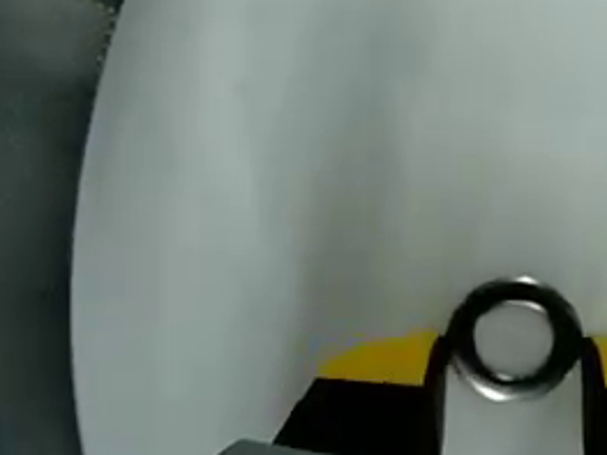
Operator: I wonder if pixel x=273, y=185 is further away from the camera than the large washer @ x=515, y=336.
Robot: yes
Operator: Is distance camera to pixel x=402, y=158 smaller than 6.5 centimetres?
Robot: no
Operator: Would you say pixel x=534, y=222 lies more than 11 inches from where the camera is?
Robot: no
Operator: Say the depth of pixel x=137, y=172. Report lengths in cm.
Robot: roughly 16.6 centimetres
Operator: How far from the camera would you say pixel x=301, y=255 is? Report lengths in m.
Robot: roughly 0.142 metres
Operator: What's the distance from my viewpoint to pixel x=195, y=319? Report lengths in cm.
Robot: roughly 15.9 centimetres
